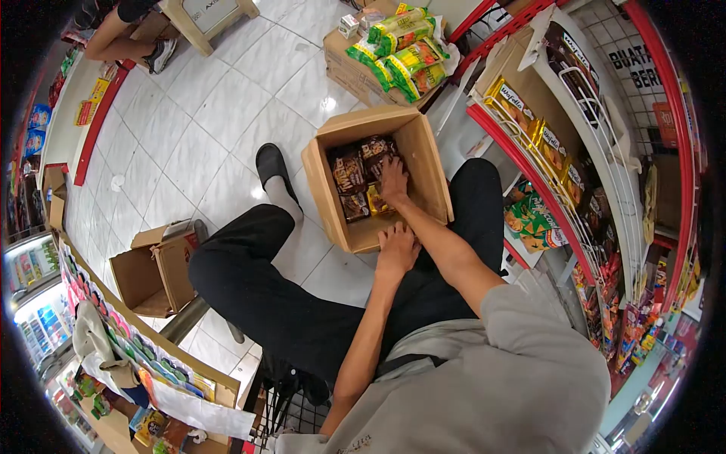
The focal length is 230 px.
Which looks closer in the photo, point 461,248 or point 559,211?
point 461,248

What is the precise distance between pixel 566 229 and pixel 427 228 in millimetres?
462

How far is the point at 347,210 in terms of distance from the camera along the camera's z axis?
85.4cm

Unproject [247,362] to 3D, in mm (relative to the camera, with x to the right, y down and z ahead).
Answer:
(-655, 789, 1059)

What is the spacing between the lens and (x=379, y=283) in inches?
17.02

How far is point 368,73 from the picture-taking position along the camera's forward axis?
59.0cm

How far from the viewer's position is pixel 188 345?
1.00m

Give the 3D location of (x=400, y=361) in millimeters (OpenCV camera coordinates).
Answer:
(81, 277, 410)

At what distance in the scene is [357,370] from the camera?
1.283 feet

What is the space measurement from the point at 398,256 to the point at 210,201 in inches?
34.51

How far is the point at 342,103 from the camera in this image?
2.829 ft

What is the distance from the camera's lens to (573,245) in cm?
50.2

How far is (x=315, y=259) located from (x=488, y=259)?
2.261 ft

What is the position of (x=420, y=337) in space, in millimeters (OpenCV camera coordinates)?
(129, 241, 450)

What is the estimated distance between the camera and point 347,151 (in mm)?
725

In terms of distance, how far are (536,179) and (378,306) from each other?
0.47 metres

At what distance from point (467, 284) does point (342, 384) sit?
12.05 inches

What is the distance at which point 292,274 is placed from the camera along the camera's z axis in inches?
37.88

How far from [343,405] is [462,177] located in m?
0.62

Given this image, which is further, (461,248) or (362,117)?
(362,117)
